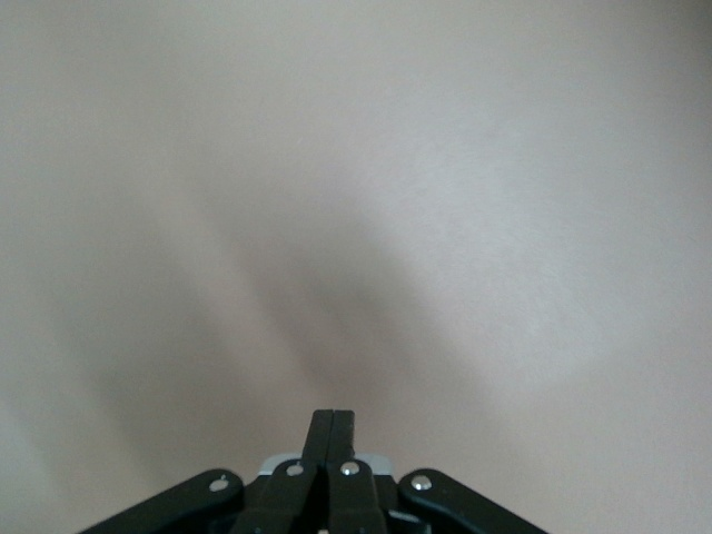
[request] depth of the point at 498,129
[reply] 31.6 cm
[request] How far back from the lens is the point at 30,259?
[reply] 37.0 cm
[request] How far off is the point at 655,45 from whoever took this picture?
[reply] 30.0 cm
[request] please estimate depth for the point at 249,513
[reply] 9.2 cm
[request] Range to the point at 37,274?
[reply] 37.0 cm
